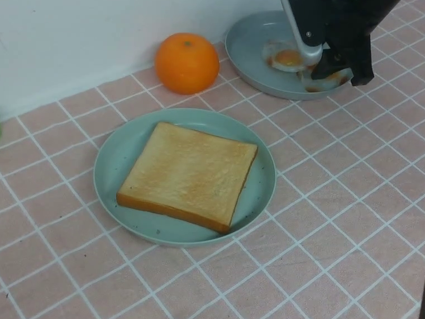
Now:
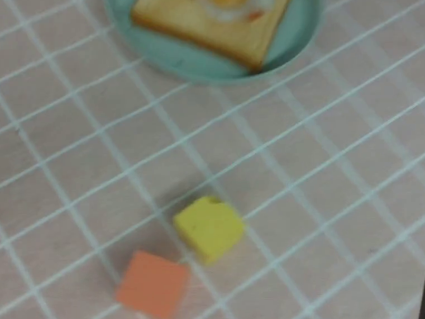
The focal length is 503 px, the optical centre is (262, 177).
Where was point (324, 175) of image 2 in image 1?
[279, 315]
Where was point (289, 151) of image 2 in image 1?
[247, 296]
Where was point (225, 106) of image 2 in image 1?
[190, 261]
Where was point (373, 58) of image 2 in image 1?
[315, 213]
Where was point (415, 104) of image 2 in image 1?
[353, 249]
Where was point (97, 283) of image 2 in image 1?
out of view
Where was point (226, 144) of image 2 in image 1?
[192, 294]
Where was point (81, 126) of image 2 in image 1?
[63, 287]
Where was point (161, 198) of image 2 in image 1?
out of view
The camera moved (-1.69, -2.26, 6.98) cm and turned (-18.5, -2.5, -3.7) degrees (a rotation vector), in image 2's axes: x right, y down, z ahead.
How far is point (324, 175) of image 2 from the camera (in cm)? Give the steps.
Same point in image 1: (279, 315)
Lens distortion: small
Without the rotation = (279, 315) rotated by (18.5, 2.5, 3.7) degrees = (297, 151)
Shift in x = 297 − 324 = -27 px
Pixels from centre = 297 − 262 = 35 px
Depth = (focal length × move right − pixels from centre × move ahead) / shift = (503 × (-1.69) − 35 × 6.98) / (-27) = (-850.07 − 244.3) / (-27) = -1094.37 / (-27) = 40.5 cm
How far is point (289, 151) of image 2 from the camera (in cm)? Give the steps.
Same point in image 1: (247, 296)
Lens distortion: small
Without the rotation = (247, 296) rotated by (18.5, 2.5, 3.7) degrees = (267, 131)
Shift in x = 267 − 289 = -22 px
Pixels from centre = 267 − 262 = 5 px
Depth = (focal length × move right − pixels from centre × move ahead) / shift = (503 × (-1.69) − 5 × 6.98) / (-22) = (-850.07 − 34.9) / (-22) = -884.97 / (-22) = 40.2 cm
